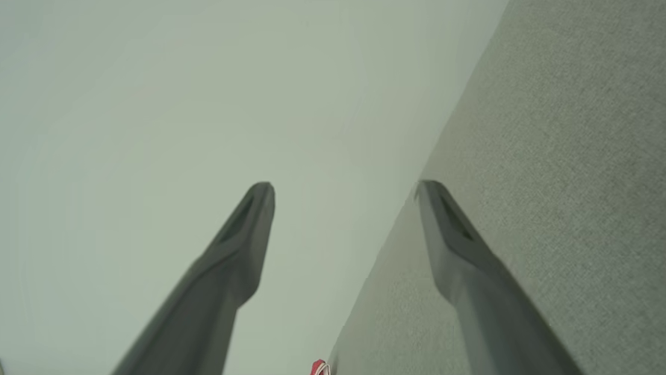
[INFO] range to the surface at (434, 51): 53.7 centimetres
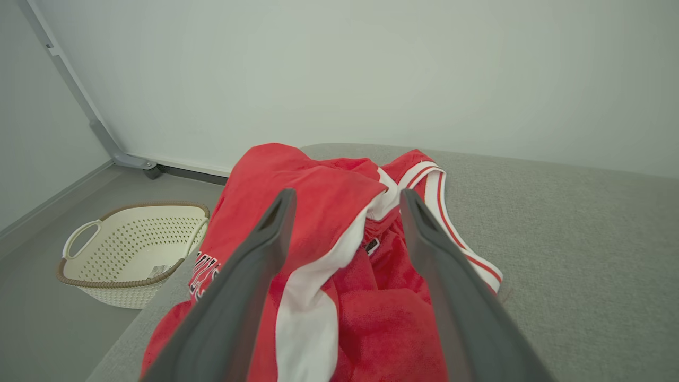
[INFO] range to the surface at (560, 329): 16.4 centimetres
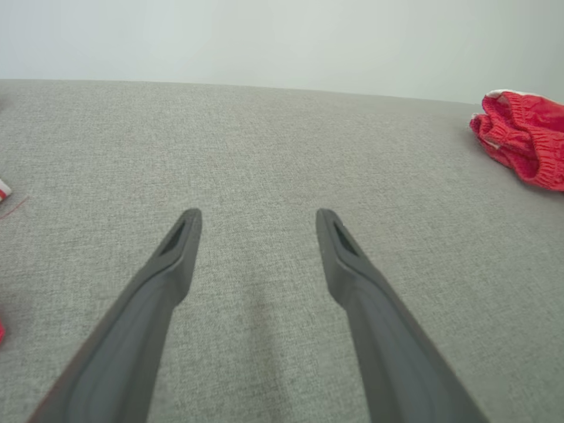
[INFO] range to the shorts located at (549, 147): 29.9 centimetres
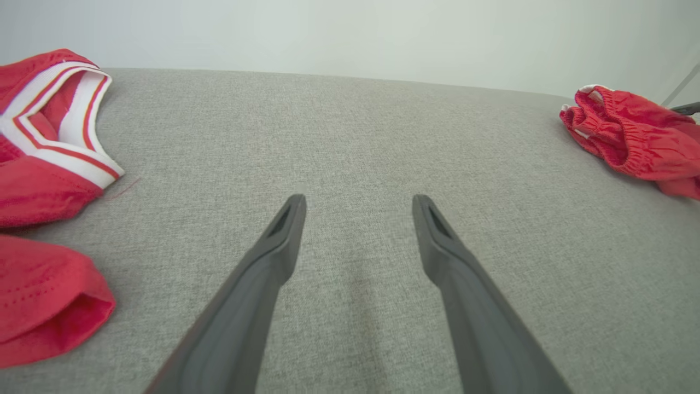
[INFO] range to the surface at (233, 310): 6.2 centimetres
